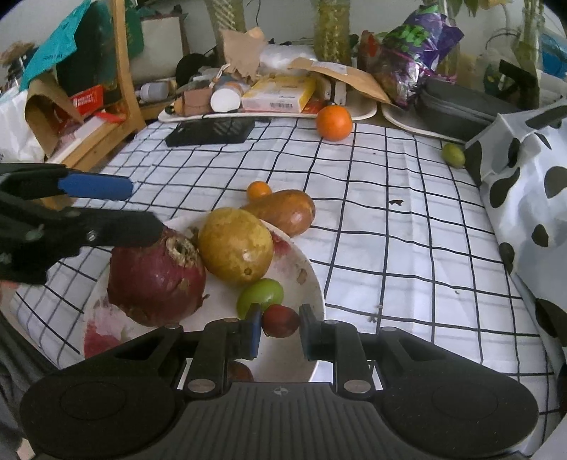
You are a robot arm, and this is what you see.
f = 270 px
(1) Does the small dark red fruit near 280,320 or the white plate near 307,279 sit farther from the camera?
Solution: the white plate
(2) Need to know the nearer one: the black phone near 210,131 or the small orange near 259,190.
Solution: the small orange
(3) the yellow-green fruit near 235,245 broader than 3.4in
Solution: no
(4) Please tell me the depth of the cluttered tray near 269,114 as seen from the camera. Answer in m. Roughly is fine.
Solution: 0.39m
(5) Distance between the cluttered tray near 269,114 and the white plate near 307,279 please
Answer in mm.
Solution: 312mm
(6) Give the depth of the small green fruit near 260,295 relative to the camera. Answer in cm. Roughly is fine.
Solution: 18cm
